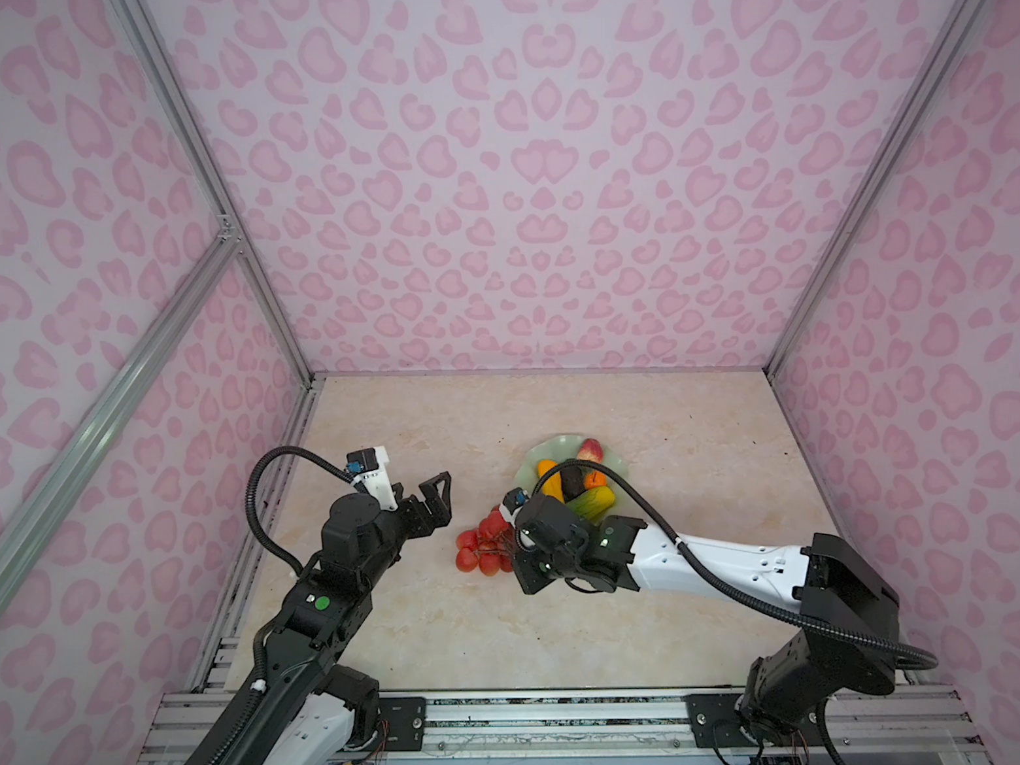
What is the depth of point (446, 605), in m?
0.871
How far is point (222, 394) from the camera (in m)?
0.948
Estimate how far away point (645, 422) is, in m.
1.141
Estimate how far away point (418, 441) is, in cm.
110.0
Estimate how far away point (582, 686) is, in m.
0.785
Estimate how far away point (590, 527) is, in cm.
64.1
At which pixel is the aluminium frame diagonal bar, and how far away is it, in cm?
(225, 242), 91.4 cm
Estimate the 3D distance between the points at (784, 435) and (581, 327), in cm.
52.6
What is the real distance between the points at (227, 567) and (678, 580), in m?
0.862
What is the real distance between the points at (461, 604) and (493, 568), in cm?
10.6
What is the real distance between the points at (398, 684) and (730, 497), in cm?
71.9
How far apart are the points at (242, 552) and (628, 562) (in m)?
0.810
